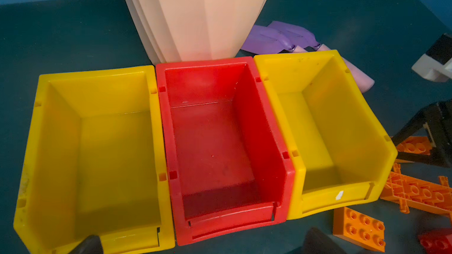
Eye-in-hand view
If the image were rotated by four quarter turns, would the small orange six-stud plastic brick seen at x=358, y=229 sit on the left or right? right
Which of the image's two halves, right or left, should you print if you want the small orange six-stud plastic brick seen at x=358, y=229 in the print? right
If you wanted to hide one of these under the other, which would go underneath, the red bin seen at x=230, y=166 or the small orange six-stud plastic brick seen at x=358, y=229? the small orange six-stud plastic brick
To describe the red bin seen at x=230, y=166 compared to the small orange six-stud plastic brick seen at x=358, y=229 in real life, which word is accurate, bigger or smaller? bigger
